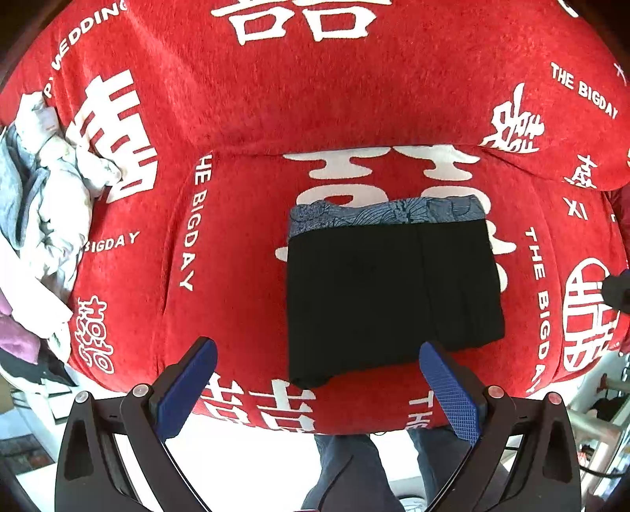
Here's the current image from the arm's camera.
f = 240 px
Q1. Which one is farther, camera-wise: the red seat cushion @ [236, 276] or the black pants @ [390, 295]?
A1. red seat cushion

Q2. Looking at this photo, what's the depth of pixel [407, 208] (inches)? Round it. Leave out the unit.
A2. 11

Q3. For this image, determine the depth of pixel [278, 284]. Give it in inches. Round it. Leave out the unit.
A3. 13

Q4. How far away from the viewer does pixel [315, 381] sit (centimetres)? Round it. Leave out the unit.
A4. 26

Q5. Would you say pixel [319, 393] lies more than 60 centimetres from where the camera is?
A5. nope

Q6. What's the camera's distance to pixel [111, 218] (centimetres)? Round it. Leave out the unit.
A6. 40

